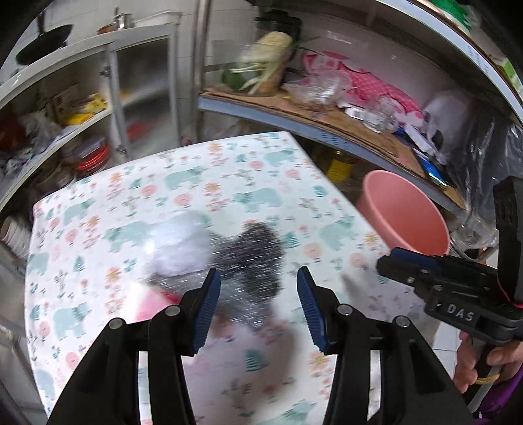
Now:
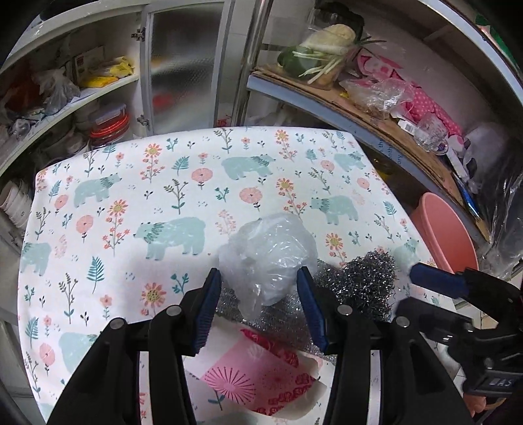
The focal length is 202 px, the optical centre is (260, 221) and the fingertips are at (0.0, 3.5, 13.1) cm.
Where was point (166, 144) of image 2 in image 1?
[124, 171]
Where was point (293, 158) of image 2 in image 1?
[223, 164]
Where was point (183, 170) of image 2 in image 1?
[136, 188]
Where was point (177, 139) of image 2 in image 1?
[132, 166]
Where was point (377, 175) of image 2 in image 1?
[309, 163]
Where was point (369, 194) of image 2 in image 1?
[298, 181]
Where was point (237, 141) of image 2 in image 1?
[178, 159]
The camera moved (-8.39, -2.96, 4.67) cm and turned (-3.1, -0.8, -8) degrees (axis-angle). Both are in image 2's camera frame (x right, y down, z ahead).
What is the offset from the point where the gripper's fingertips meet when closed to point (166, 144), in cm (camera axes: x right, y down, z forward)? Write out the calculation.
Match in image 1: (124, 171)
Lens distortion: too large to triangulate
Estimated depth: about 21.3 cm
Right of the camera: about -11.4 cm
Down from the camera: about -9.4 cm
Offset = (right, down, depth) - fingertips = (-11.4, -9.4, 21.3) - (0.0, 3.5, 13.1) = (-11.4, -12.9, 8.2) cm
Between the fingers? no
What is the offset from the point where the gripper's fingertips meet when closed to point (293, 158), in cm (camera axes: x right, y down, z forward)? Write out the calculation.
Match in image 1: (223, 164)
Lens distortion: small
Corrected for the turn = (223, 164) rotated by (3.1, 0.8, 8) degrees = (234, 148)
Shift in x = 234 - 293 = -59 px
Pixels from centre = 234 - 260 = -26 px
Depth = (focal length * move right - pixels from centre * move ahead) / shift = (202 * (-8.39) - (-26) * 4.67) / (-59) = (-1694.78 - (-121.42)) / (-59) = -1573.36 / (-59) = 26.7 cm
Right of the camera: about 4.5 cm
Down from the camera: about -8.7 cm
Offset = (right, down, depth) - fingertips = (4.5, -8.7, 26.7) - (0.0, 3.5, 13.1) = (4.5, -12.2, 13.6) cm
Between the fingers? no
